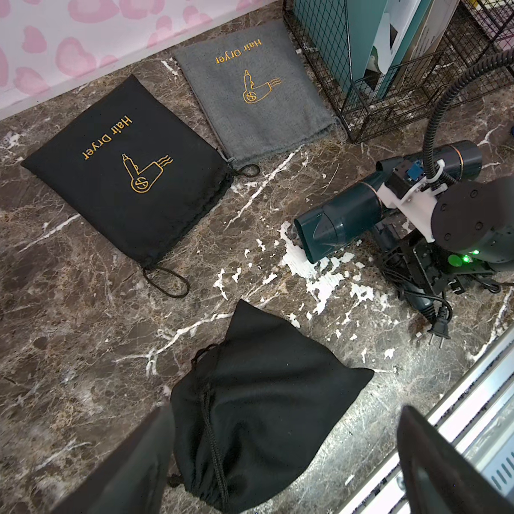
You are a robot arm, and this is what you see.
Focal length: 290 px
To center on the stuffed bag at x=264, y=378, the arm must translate left.
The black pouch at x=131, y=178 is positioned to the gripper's left.
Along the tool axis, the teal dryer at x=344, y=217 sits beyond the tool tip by 311 millimetres.
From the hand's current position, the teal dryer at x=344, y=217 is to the right.
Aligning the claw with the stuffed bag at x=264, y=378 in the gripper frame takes 20 millimetres left and 169 millimetres down.
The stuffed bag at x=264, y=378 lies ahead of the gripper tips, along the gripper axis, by 165 millimetres.
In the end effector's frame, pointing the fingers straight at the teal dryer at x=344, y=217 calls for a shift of 84 millimetres right and 46 millimetres down.
